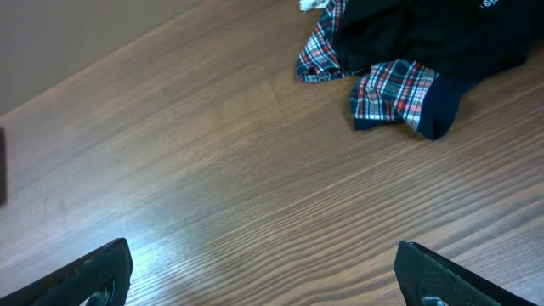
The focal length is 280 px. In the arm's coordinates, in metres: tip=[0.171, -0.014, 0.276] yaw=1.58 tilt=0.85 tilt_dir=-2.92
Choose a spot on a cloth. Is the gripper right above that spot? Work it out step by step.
Cloth: at (469, 37)
Spot straight below the gripper: (322, 262)
Error right in the picture ≈ 0.214 m
Error up in the picture ≈ 0.275 m
Picture right, in the arm's axes = (cos(yaw), sin(yaw)) = (cos(1.58), sin(1.58)) = (-0.009, 1.000)
Picture up, in the arm's axes = (-sin(yaw), cos(yaw)) = (-1.000, -0.009)
Move = error right * picture right + error up * picture up = 0.214 * (-0.009, 1.000) + 0.275 * (-1.000, -0.009) = (-0.277, 0.212) m
Target = tip + move = (0.171, -0.014) + (-0.277, 0.212) = (-0.106, 0.198) m
Length of the move = sqrt((-0.277)^2 + 0.212^2) = 0.349 m
Lined up (within 0.02 m)? 0.349 >= 0.02, so no
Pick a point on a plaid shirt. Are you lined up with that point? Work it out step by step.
Plaid shirt: at (392, 87)
Spot straight below the gripper: (322, 262)
Error right in the picture ≈ 0.111 m
Error up in the picture ≈ 0.221 m
Picture right, in the arm's axes = (cos(yaw), sin(yaw)) = (cos(1.58), sin(1.58)) = (-0.009, 1.000)
Picture up, in the arm's axes = (-sin(yaw), cos(yaw)) = (-1.000, -0.009)
Move = error right * picture right + error up * picture up = 0.111 * (-0.009, 1.000) + 0.221 * (-1.000, -0.009) = (-0.222, 0.109) m
Target = tip + move = (0.171, -0.014) + (-0.222, 0.109) = (-0.051, 0.095) m
Length of the move = sqrt((-0.222)^2 + 0.109^2) = 0.247 m
Lined up (within 0.02 m)? 0.247 >= 0.02, so no
